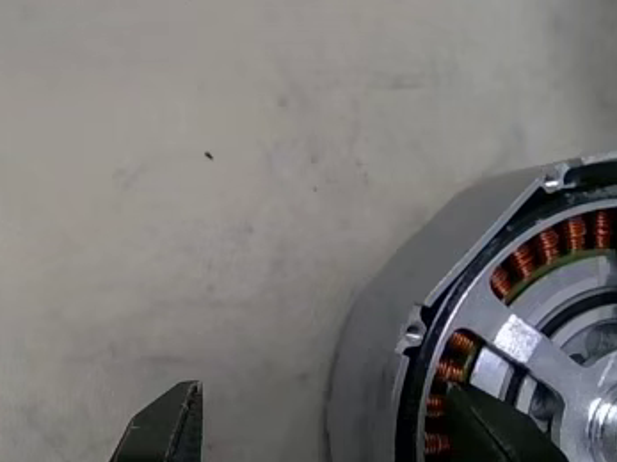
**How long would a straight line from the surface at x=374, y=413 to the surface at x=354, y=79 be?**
61 mm

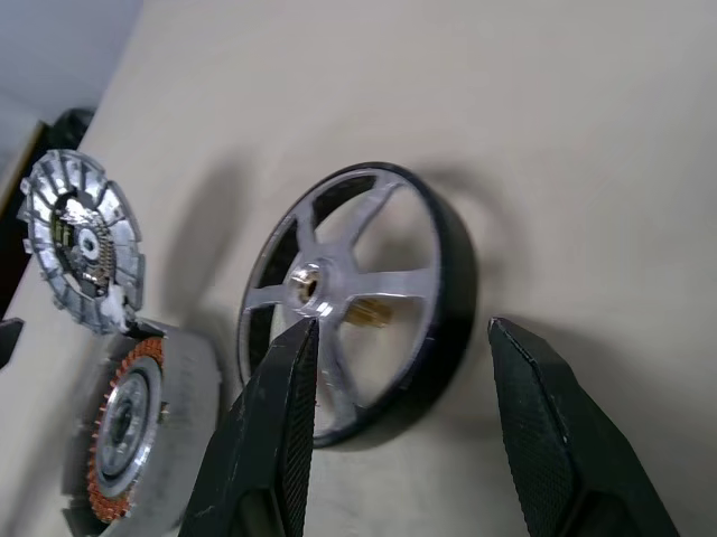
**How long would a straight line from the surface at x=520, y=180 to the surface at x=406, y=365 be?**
63 mm

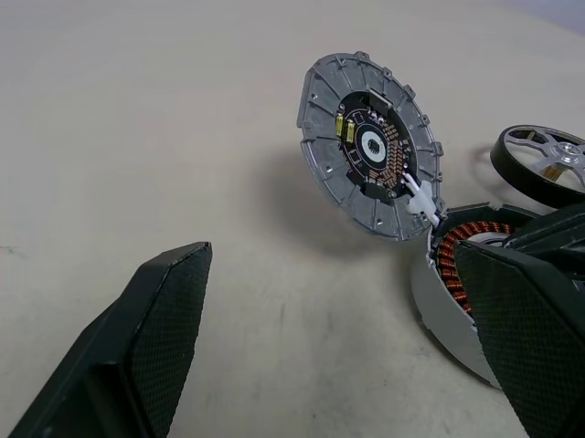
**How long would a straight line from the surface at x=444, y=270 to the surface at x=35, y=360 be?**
154 mm

